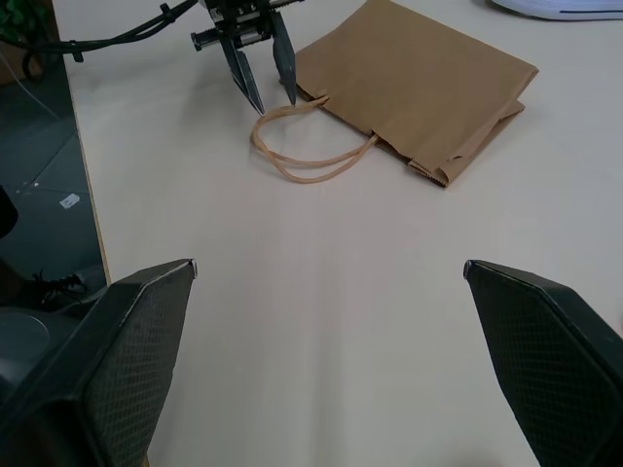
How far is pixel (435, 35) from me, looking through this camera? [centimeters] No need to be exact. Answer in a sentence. The distance between the camera and pixel (435, 35) comes out to 39 cm.
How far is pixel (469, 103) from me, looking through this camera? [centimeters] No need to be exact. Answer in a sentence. The distance between the camera and pixel (469, 103) comes out to 34 cm.
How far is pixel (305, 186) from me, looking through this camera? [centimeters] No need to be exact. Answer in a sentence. The distance between the camera and pixel (305, 186) comes out to 31 cm.
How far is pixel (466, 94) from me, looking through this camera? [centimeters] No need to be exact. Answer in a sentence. The distance between the camera and pixel (466, 94) comes out to 35 cm.
